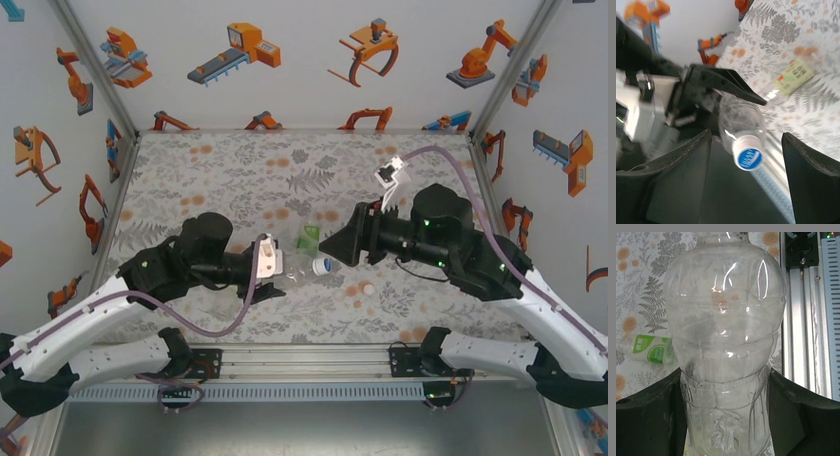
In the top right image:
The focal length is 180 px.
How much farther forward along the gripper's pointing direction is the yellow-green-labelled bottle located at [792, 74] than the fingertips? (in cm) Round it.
31 centimeters.
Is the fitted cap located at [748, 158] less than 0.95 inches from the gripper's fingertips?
No.
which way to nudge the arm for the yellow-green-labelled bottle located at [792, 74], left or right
Right.
